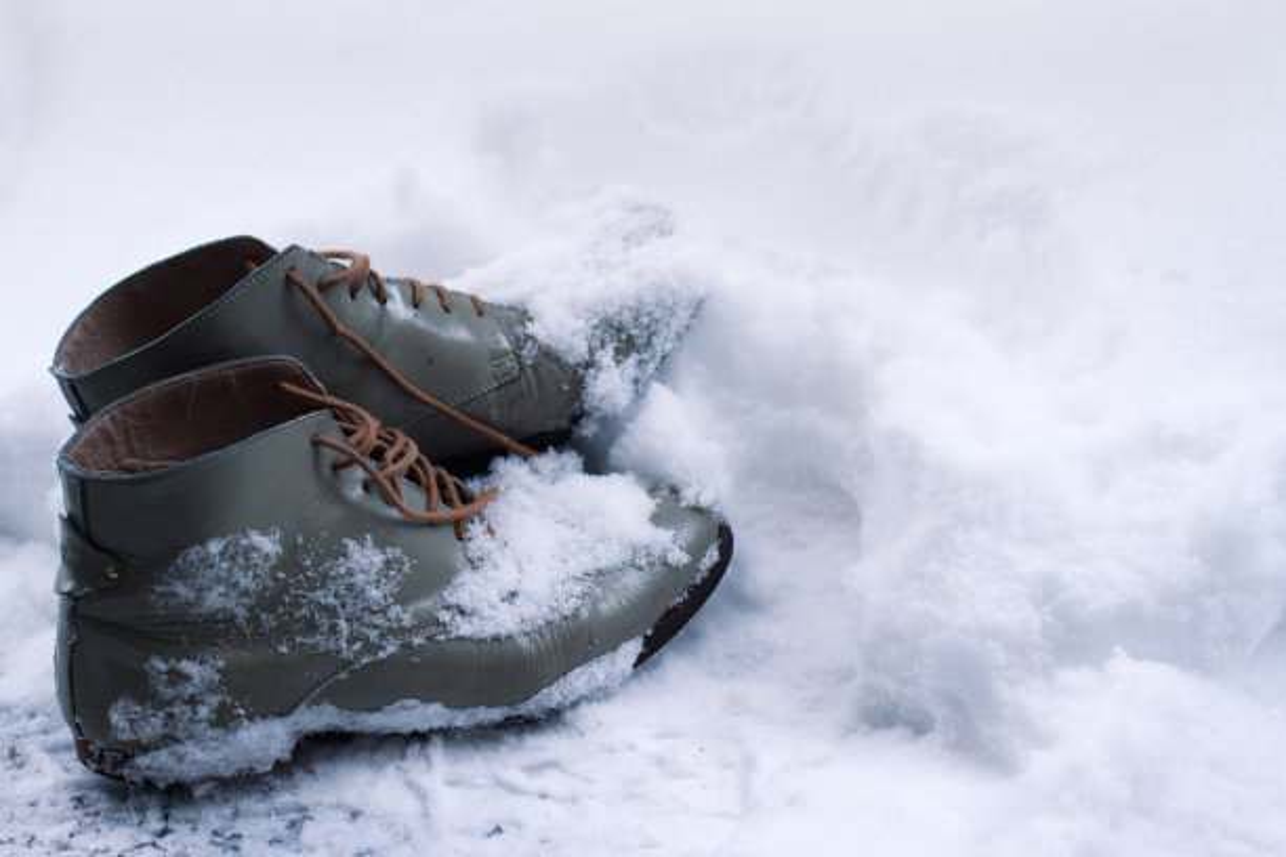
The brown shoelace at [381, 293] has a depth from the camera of 643 millimetres.
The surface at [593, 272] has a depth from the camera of 726 millimetres.
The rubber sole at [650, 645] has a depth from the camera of 611 millimetres.
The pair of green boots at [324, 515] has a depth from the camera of 524 millimetres.
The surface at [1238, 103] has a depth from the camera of 731 millimetres.
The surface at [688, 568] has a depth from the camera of 621 millimetres.
